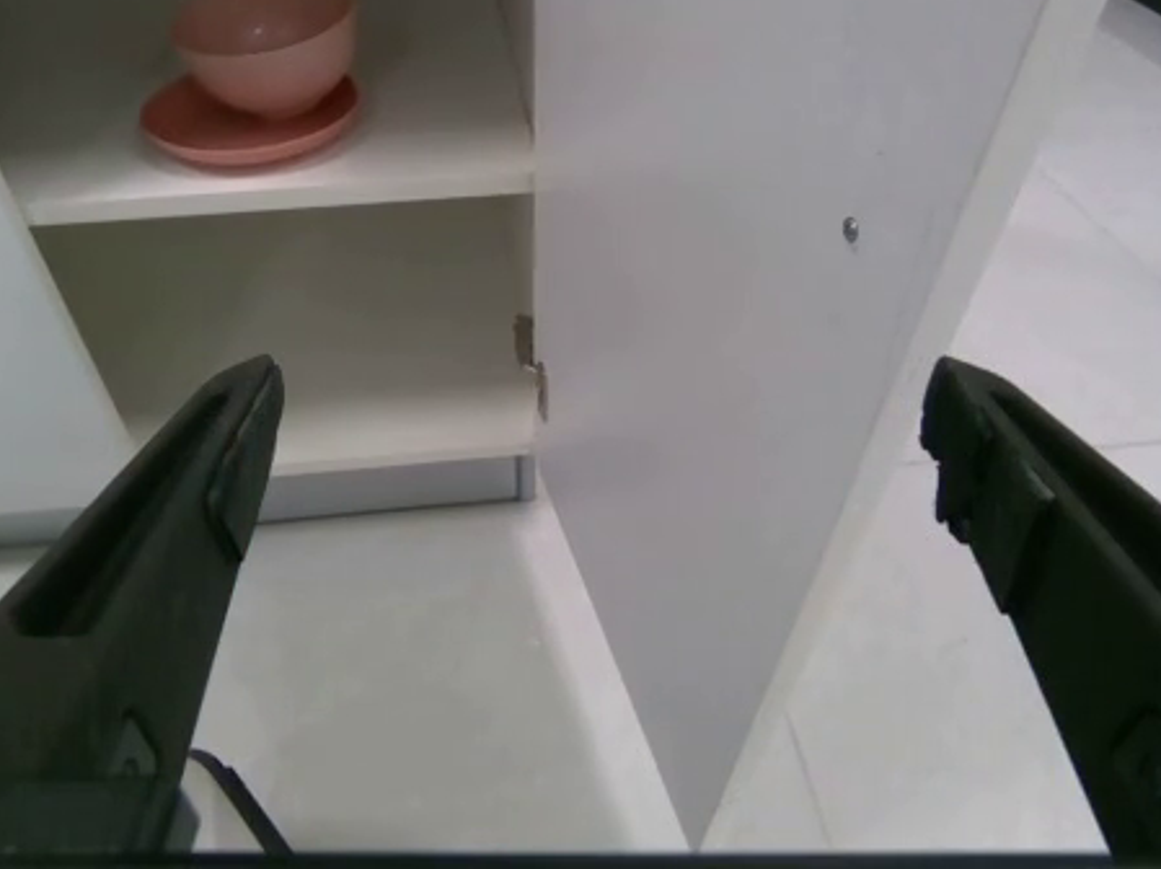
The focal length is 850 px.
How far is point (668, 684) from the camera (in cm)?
53.6
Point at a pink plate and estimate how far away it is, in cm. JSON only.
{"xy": [200, 130], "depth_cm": 66.2}
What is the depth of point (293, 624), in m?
0.833
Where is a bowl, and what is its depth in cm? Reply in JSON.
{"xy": [257, 6], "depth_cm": 70.3}
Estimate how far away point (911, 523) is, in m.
0.896
